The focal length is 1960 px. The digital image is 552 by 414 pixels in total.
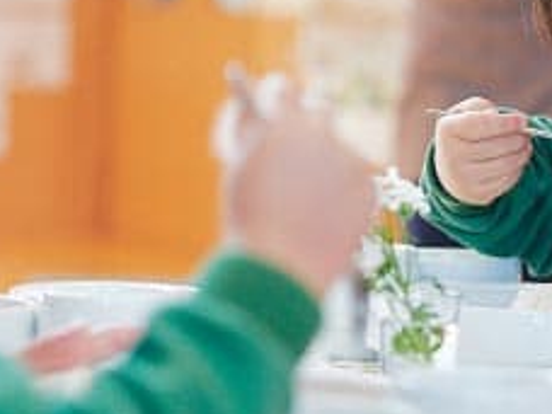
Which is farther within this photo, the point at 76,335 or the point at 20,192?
the point at 20,192

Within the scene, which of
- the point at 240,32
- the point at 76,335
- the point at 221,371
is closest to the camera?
the point at 221,371

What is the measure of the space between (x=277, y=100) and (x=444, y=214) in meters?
0.83

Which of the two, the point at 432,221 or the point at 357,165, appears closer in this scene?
the point at 357,165

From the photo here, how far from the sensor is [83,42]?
7.98 meters

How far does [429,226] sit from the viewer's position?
75.1 inches

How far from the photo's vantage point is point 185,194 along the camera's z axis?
24.4ft

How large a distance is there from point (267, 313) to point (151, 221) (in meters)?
6.90

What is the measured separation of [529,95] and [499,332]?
2.01m

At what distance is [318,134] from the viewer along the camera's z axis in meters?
0.84

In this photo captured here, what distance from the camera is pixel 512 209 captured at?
1651 mm

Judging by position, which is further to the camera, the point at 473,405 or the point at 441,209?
the point at 441,209

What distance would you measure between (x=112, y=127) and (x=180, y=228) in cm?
74

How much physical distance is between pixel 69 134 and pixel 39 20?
481mm

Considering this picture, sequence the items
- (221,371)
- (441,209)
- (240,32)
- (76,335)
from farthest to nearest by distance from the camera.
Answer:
1. (240,32)
2. (441,209)
3. (76,335)
4. (221,371)

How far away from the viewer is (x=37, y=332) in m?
1.18

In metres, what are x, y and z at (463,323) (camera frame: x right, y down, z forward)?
(0.12, 0.07, 1.26)

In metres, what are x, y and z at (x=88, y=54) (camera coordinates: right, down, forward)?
(-0.75, -0.62, 7.99)

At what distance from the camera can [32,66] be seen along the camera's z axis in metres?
7.95

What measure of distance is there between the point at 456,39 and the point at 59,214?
16.2 feet

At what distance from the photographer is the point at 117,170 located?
794cm

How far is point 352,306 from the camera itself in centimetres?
356

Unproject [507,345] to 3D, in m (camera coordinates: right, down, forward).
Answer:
(0.15, 0.09, 1.26)
